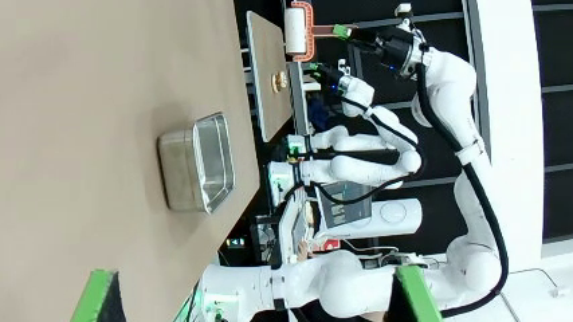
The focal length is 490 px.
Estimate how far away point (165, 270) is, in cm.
59.5
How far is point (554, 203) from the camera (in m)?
3.63
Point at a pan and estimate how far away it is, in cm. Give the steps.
Position in the image: (196, 161)
Endpoints: (190, 125), (203, 212)
Size in pixels = sqrt((203 - 190)**2 + (212 - 125)**2) = 88 px
Real size ~ 11.4 cm
Depth = focal length * real size / size in pixels = 490 * 11.4 / 88 = 63.5 cm
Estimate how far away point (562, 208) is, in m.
3.62
